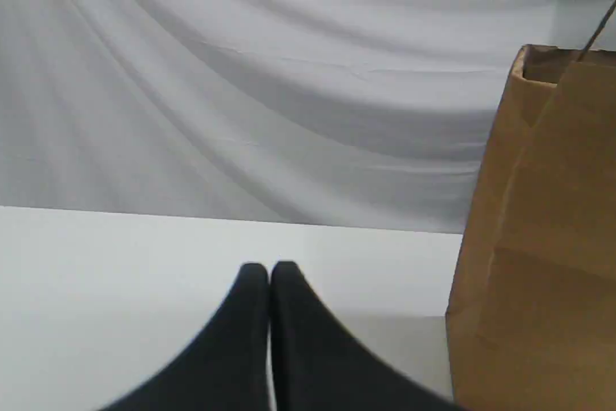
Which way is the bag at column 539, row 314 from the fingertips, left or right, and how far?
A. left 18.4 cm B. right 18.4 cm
B. right 18.4 cm

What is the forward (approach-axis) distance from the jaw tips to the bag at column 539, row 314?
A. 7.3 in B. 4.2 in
A. 7.3 in

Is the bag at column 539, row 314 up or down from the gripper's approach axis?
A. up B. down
B. down

